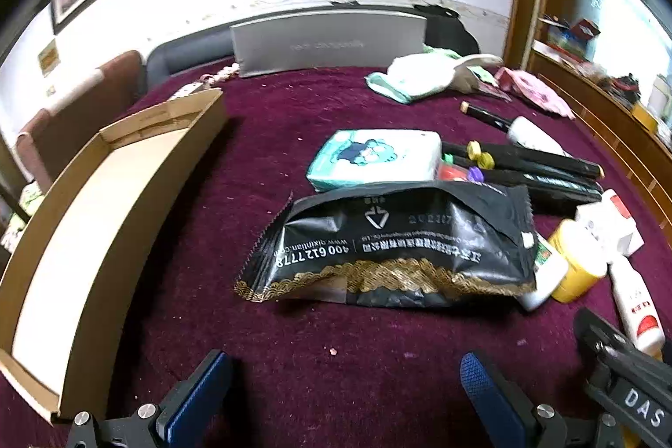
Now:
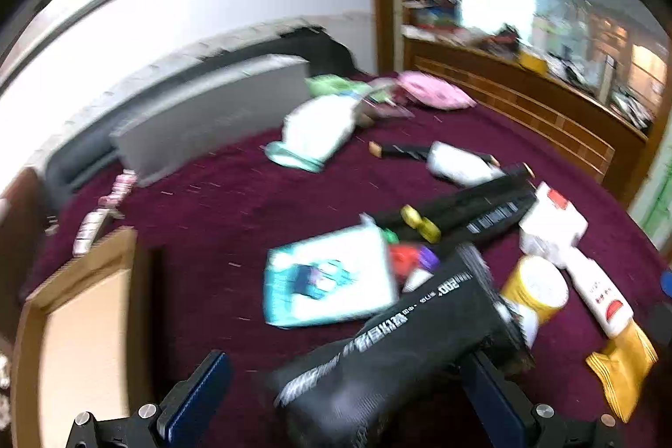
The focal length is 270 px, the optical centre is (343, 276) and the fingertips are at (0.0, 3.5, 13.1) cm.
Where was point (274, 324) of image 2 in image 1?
[311, 178]
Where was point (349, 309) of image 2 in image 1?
[382, 179]
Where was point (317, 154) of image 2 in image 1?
[410, 91]
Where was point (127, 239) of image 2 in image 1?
[215, 97]
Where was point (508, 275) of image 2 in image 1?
[550, 234]
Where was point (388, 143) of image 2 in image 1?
[478, 108]
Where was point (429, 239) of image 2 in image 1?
[482, 167]
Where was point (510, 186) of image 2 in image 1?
[578, 174]
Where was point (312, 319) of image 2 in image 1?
[345, 180]
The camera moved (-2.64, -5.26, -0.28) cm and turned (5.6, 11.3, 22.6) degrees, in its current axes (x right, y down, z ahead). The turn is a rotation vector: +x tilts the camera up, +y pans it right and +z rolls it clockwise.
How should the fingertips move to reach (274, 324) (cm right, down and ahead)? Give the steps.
Same point in image 1: (311, 178)
Lens distortion: small
Corrected for the turn = (311, 178) rotated by (-5.6, -11.3, -22.6) degrees = (226, 232)
Disparity in y = 232 − 324 = -92 px
Pixels from centre = 232 − 276 = -44 px
Depth = (focal length × move down − pixels from centre × move ahead) ÷ disparity = (270 × (-5.26) − (-44) × (-0.28)) ÷ (-92) = (-1420.2 − 12.32) ÷ (-92) = -1432.52 ÷ (-92) = 15.6 cm
Right of the camera ≈ -4.1 cm
Down from the camera ≈ 2.9 cm
From the fingertips = (right, down, depth) − fingertips = (-4.1, 2.9, 15.6) − (0.0, 3.5, 13.1) = (-4.1, -0.6, 2.5) cm
Would the fingertips close on that exact spot? no
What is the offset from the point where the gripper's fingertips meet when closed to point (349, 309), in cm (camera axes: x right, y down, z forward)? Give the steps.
Same point in image 1: (382, 179)
Lens distortion: small
Corrected for the turn = (382, 179) rotated by (-5.6, -11.3, -22.6) degrees = (295, 210)
Disparity in y = 210 − 309 = -99 px
Pixels from centre = 210 − 276 = -66 px
Depth = (focal length × move down − pixels from centre × move ahead) ÷ disparity = (270 × (-5.26) − (-66) × (-0.28)) ÷ (-99) = (-1420.2 − 18.48) ÷ (-99) = -1438.68 ÷ (-99) = 14.5 cm
Right of the camera = (x − centre x) × depth ÷ focal length = (349 − 343) × 14.5 ÷ 270 = 0.3 cm
Down from the camera = (y − centre y) × depth ÷ focal length = (309 − 276) × 14.5 ÷ 270 = 1.8 cm
From the fingertips = (right, down, depth) − fingertips = (0.3, 1.8, 14.5) − (0.0, 3.5, 13.1) = (0.3, -1.7, 1.4) cm
Would the fingertips close on that exact spot? no
